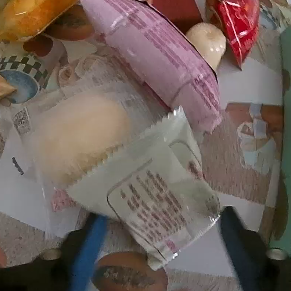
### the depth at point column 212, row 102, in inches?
around 4.3in

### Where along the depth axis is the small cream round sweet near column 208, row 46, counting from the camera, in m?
around 0.135m

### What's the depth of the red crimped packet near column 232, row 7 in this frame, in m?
around 0.117m

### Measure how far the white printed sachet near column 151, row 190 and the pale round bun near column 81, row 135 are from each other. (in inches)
around 1.6in

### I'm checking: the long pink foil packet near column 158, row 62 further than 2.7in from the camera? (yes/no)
yes

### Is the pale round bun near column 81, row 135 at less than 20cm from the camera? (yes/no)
yes

